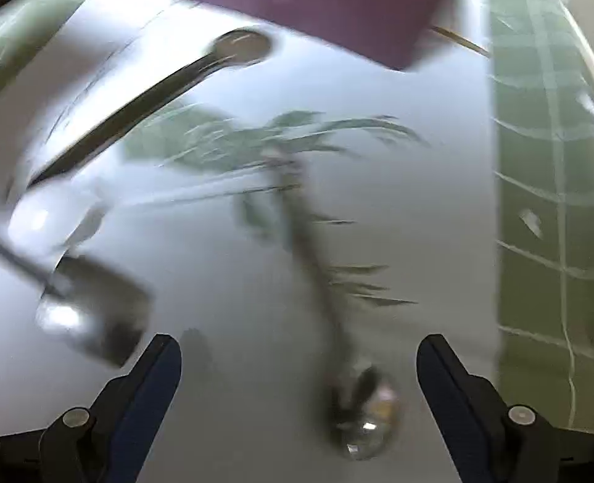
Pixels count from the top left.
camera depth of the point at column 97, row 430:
6.7 cm
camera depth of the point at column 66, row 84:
17.3 cm
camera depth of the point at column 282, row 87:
19.3 cm
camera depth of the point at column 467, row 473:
6.8 cm
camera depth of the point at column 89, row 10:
20.0 cm
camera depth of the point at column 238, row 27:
21.3 cm
